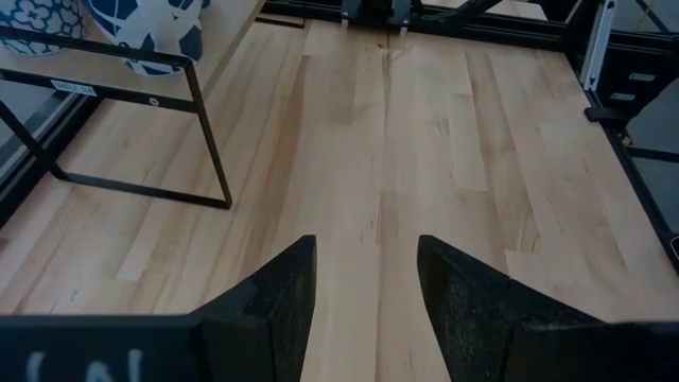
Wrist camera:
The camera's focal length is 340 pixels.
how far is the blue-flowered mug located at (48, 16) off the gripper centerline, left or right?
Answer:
Just about 9.3 inches left.
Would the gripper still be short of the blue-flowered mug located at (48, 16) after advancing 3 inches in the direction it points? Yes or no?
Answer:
Yes
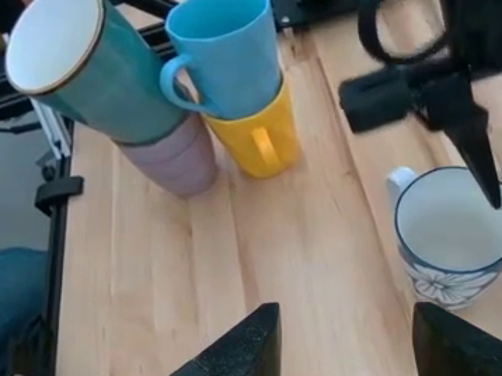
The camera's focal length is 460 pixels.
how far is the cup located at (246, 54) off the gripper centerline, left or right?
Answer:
Just about 2.4 inches left.
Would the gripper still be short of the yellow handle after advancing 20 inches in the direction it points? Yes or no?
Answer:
No
